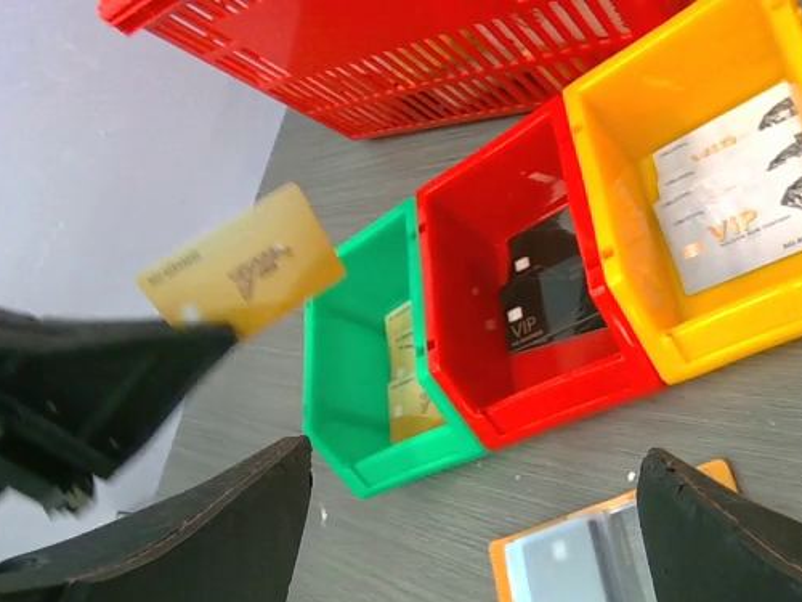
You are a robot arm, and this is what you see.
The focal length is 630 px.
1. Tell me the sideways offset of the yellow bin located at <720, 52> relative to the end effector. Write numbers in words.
five inches to the right
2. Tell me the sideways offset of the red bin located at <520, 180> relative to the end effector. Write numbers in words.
one inch to the right
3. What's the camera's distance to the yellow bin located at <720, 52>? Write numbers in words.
thirteen inches
